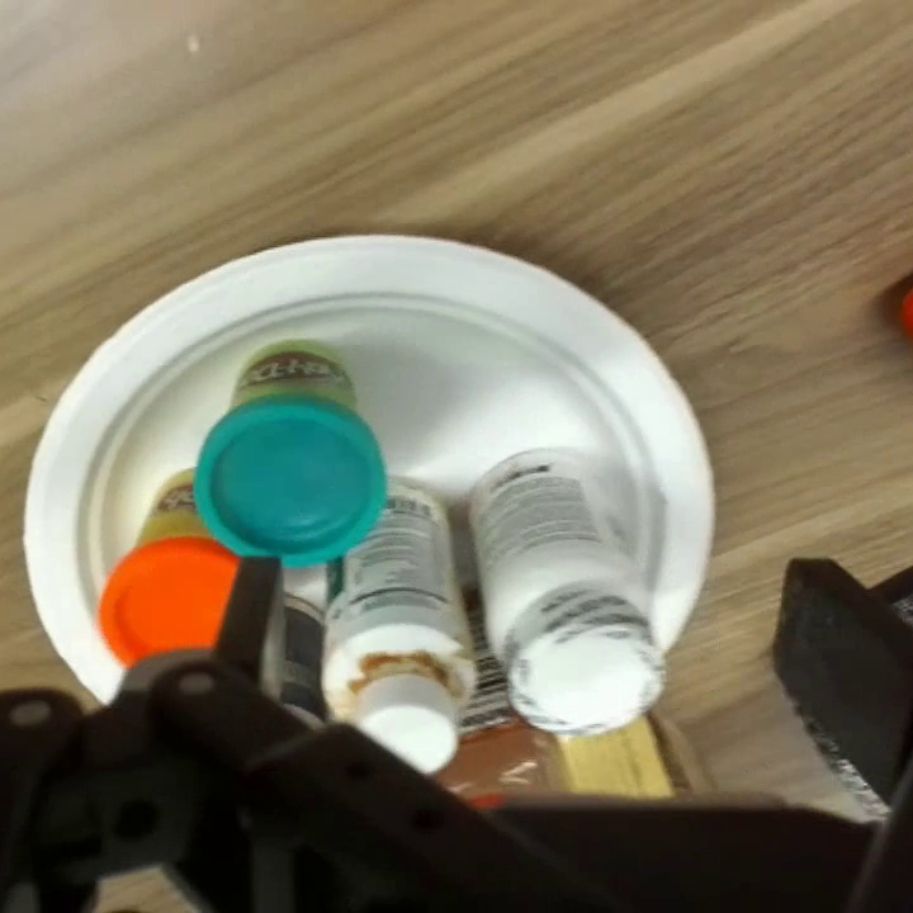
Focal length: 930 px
### What width must the gripper clear to close on the white bottle at (549,502), in metres?
Approximately 0.043 metres.

### What width must the gripper clear to close on the teal lid at (289,486), in metres?
Approximately 0.048 metres.

### What is the true length of the white bottle at (549,502), not its size in pixels, in metres?
Approximately 0.089 metres.

### Which one is more distant from the lens: the teal lid at (289,486) or the white plate at (498,365)?
The white plate.

### Quick check: how far is the teal lid at (289,486) from the white bottle at (549,502), in metres?
Approximately 0.083 metres.

